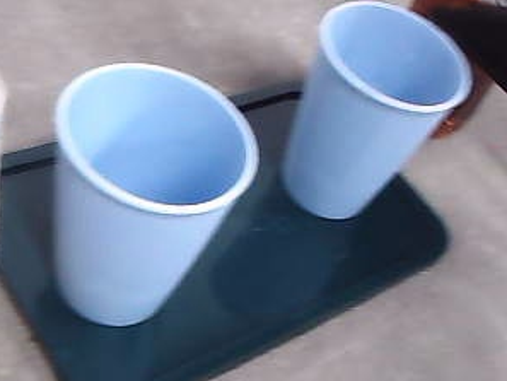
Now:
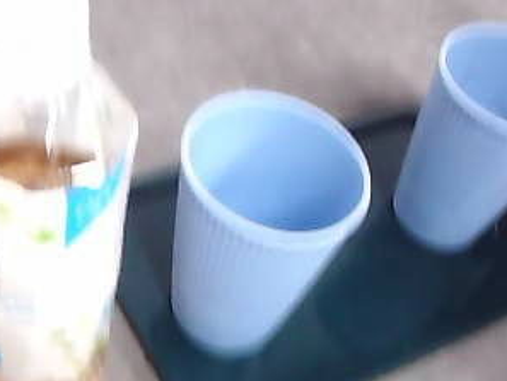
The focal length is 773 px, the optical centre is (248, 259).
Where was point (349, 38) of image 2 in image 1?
[236, 12]
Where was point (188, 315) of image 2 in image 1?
[74, 288]
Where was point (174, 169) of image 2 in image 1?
[52, 141]
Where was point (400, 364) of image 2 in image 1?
[290, 334]
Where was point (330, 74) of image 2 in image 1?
[218, 47]
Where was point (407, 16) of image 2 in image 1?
out of view
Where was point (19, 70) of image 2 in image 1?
out of view
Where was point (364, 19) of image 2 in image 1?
out of view
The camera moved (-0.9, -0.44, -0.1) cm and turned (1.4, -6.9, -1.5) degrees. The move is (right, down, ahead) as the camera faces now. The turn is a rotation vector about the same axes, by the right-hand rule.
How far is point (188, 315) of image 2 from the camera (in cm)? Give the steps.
Same point in image 1: (74, 288)
Lens distortion: small
With the camera's turn undone = (74, 288) rotated by (-1.4, 6.9, 1.5) degrees = (169, 303)
Parallax in x = 169 − 188 = -19 px
Pixels from centre = 169 − 248 = -79 px
Depth = (focal length × move right − pixels from centre × move ahead) / parallax = (773 × (-0.9) − (-79) × (-0.1)) / (-19) = (-695.7 − 7.9) / (-19) = -703.6 / (-19) = 37.0 cm
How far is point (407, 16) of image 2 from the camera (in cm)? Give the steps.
Same point in image 1: out of view, so can't triangulate
Depth ≈ 60.4 cm
